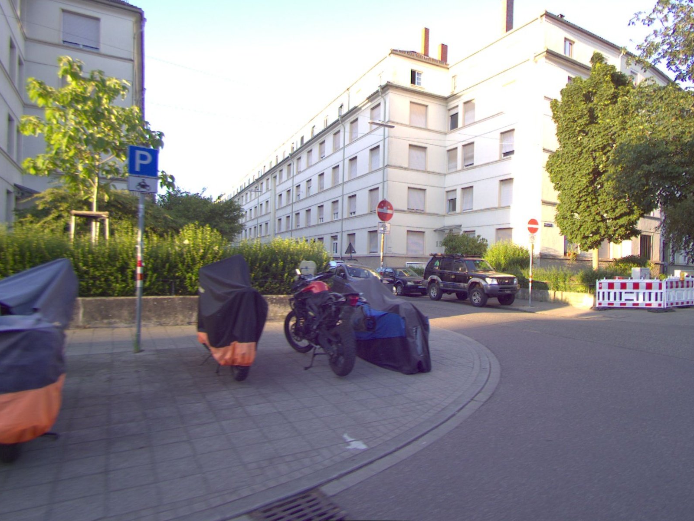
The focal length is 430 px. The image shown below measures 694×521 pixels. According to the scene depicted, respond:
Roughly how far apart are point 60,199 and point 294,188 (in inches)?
1441

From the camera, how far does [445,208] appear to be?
1274 inches

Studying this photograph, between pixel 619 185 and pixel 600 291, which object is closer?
pixel 619 185

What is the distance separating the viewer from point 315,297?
6.07m

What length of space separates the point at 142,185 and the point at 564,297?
1591 centimetres

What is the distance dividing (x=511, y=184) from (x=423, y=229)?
7321 millimetres

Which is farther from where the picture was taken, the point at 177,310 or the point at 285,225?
the point at 285,225

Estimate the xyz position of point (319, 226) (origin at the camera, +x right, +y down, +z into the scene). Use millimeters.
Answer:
(-2589, -3118, 41449)

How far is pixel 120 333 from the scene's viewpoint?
25.3 feet

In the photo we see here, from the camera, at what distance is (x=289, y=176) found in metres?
50.8

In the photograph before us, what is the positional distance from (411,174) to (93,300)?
25.7 m

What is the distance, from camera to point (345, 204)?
36.3 meters

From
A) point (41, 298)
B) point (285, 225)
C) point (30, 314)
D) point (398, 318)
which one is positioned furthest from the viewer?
point (285, 225)

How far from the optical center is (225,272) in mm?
6049

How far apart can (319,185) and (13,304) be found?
3954 cm

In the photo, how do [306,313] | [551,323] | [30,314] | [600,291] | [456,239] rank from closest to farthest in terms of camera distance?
1. [30,314]
2. [306,313]
3. [551,323]
4. [600,291]
5. [456,239]

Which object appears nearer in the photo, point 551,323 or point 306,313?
point 306,313

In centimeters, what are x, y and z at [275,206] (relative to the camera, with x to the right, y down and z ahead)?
(-928, -682, 5601)

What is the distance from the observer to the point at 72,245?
27.3 ft

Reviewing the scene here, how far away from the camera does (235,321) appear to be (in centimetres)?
487

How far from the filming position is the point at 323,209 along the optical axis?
40800 millimetres

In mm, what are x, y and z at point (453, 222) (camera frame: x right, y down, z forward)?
(7899, -2718, 31156)

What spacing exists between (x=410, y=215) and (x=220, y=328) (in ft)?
89.0
